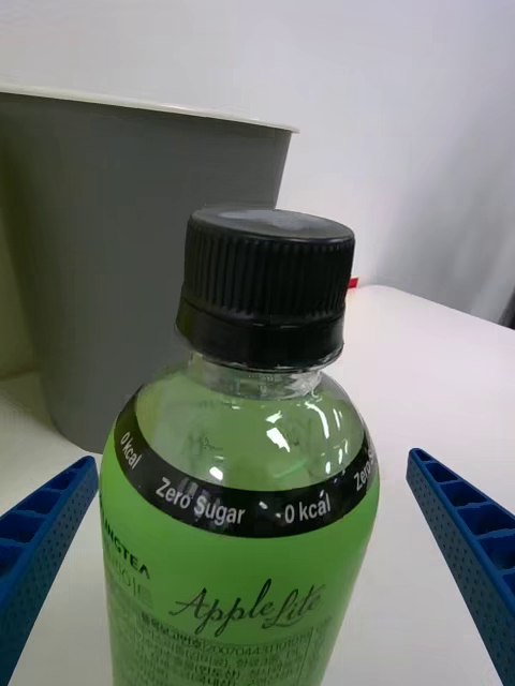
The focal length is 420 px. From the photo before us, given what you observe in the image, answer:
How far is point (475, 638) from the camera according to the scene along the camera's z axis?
0.217m

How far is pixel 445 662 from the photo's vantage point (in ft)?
0.669

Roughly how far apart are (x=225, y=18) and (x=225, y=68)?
4.0 centimetres

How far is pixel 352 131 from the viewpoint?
21.97 inches

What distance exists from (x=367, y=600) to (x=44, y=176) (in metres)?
0.284

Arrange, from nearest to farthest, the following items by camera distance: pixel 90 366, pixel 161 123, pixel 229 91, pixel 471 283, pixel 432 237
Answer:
pixel 161 123 → pixel 90 366 → pixel 229 91 → pixel 432 237 → pixel 471 283

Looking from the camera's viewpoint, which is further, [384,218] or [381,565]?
[384,218]

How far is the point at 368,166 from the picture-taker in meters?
0.608

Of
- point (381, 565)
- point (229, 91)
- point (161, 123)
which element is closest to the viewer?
point (161, 123)

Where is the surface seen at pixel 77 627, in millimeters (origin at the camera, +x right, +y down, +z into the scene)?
(-85, 135, 200)

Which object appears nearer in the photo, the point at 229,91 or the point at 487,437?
the point at 487,437

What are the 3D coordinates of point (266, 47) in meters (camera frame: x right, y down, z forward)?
(0.011, -0.308, 0.432)

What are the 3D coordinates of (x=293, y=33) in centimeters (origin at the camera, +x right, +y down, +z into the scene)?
(4.0, -33.3, 44.5)

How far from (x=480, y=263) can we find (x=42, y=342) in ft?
3.129

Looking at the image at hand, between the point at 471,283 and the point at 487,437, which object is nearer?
the point at 487,437

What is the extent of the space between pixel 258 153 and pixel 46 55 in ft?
0.690

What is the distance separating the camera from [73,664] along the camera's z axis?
18.6 cm

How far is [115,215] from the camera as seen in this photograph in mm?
221

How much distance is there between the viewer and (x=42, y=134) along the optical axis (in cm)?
20.2

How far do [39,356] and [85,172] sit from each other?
155mm

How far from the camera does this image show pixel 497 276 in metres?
1.049

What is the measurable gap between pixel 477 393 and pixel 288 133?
347 millimetres

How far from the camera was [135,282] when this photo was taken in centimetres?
24.3
